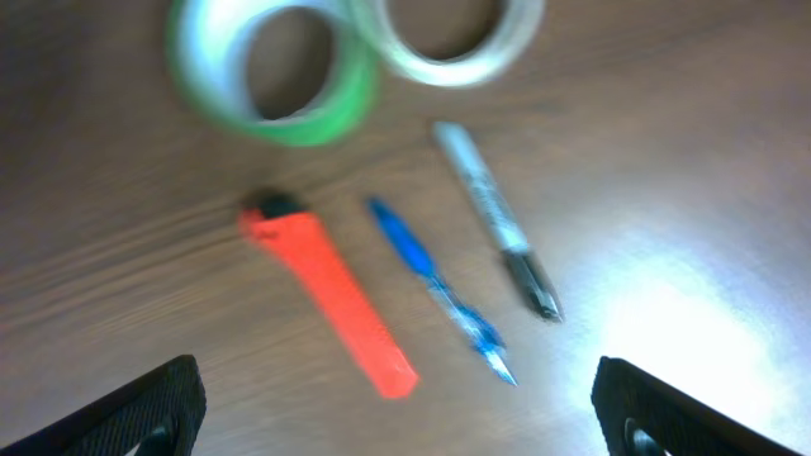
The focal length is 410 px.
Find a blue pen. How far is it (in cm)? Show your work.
Location: (479, 331)
Edge pixels: (368, 202), (506, 365)
Size in the image = √((506 - 368)² + (365 - 202)²) = 214 px
Physical size ≈ 13.5 cm
Depth = focal length × physical size / size in the image = 410 × 13.5 / 214 = 25.9 cm
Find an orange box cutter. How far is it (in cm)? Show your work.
Location: (285, 228)
Edge pixels: (260, 201), (415, 385)
Size in the image = √((415 - 260)² + (385 - 201)²) = 241 px
Physical size ≈ 14.9 cm
Depth = focal length × physical size / size in the image = 410 × 14.9 / 241 = 25.3 cm
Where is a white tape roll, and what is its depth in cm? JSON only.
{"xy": [465, 70], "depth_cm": 23.4}
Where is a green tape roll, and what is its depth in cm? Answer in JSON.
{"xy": [216, 25], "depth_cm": 21.2}
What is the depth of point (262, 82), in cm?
24.9
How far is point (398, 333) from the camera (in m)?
0.261
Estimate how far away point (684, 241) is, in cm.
25.2
